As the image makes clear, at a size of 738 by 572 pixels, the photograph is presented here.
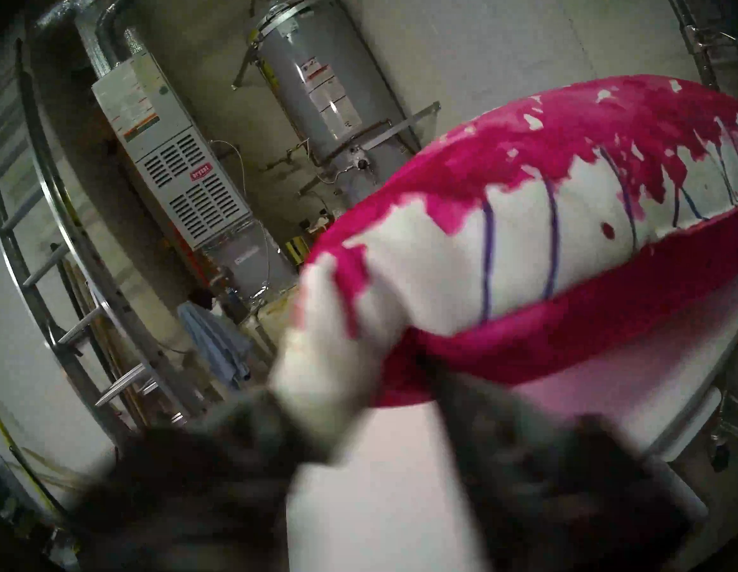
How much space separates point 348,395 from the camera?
0.083 m

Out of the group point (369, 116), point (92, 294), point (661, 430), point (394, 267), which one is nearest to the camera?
point (394, 267)

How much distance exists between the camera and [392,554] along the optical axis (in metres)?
0.167

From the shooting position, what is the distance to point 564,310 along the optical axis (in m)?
0.088

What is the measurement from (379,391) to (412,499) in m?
0.158

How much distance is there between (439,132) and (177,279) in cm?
175.8

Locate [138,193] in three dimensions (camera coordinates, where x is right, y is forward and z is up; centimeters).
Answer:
(-144.3, 176.6, 57.7)

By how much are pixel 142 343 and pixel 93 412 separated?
15.78 inches

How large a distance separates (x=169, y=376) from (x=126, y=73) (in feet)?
4.745

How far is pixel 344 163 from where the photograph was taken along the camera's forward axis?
5.823 ft

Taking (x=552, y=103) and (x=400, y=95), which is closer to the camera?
(x=552, y=103)

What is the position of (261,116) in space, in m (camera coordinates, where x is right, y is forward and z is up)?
(-0.731, 1.999, 1.150)

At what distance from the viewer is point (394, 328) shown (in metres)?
0.087

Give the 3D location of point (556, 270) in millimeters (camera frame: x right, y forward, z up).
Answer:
(53, 84, 4)

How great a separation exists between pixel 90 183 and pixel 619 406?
2.034 metres

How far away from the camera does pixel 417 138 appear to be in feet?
6.396

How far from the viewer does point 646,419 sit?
15.3cm

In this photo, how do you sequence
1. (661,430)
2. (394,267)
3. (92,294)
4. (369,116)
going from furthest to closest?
(369,116), (92,294), (661,430), (394,267)

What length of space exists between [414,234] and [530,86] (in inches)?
55.50

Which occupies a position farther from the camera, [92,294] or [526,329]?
[92,294]

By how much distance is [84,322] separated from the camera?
3.623 ft

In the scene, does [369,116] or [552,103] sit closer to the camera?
[552,103]

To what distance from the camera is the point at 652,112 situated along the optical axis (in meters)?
0.088
